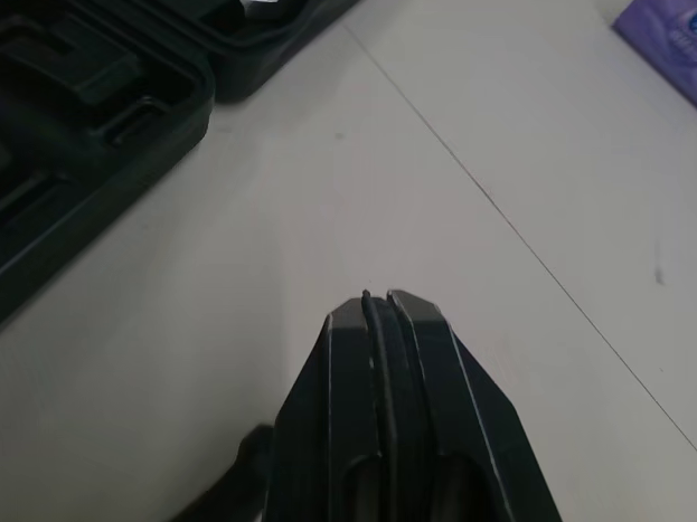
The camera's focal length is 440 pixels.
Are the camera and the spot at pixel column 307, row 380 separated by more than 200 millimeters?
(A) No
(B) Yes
A
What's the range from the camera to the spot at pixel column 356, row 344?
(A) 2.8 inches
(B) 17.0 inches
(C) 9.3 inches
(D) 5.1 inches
A
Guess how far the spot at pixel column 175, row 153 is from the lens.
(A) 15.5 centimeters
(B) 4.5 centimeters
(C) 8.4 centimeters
A
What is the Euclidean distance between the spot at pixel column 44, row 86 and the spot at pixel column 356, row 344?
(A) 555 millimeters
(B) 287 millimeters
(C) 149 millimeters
C
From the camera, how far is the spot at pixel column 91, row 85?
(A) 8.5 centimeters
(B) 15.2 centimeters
B
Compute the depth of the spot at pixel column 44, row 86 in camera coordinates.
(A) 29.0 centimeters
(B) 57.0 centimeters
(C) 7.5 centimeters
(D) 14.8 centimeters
D
